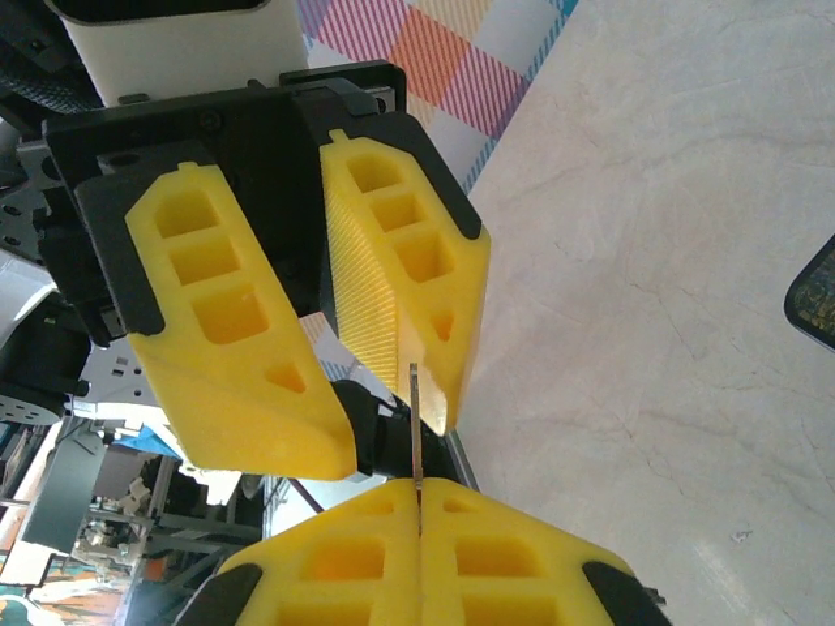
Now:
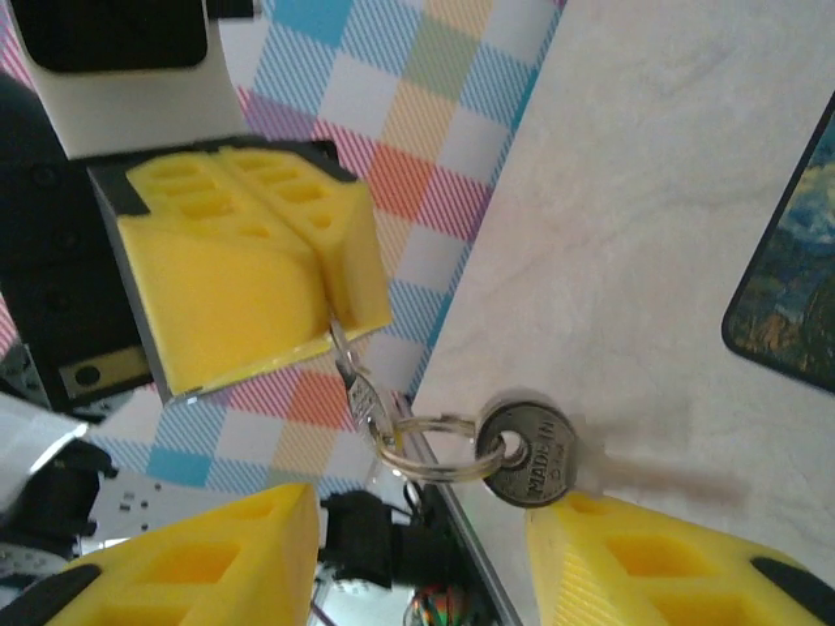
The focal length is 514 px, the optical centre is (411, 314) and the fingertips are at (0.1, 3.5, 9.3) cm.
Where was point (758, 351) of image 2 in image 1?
[825, 329]
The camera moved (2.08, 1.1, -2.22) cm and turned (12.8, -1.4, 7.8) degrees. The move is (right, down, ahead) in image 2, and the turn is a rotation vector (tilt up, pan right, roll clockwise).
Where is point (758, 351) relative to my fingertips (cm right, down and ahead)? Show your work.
Match in image 1: (825, 329)
Lens distortion: small
Without the rotation = (825, 329) rotated by (-12.8, 1.4, -7.8) degrees = (861, 387)
Shift in x = 861 − 758 = 103 px
Pixels from centre = 861 − 411 = 450 px
Depth = (focal length × move right − pixels from centre × move ahead) / shift = (514 × 2.08 − 450 × (-2.22)) / 103 = (1069.12 − (-999)) / 103 = 2068.12 / 103 = 20.1 cm
Right of the camera = (x − centre x) × depth / focal length = (758 − 411) × 20.1 / 514 = 13.6 cm
Down from the camera = (y − centre y) × depth / focal length = (351 − 314) × 20.1 / 514 = 1.4 cm
From the fingertips = (right, down, depth) − fingertips = (13.6, 1.4, 20.1) − (0.1, 3.5, 9.3) = (13.5, -2.1, 10.8) cm
Between the fingers? no
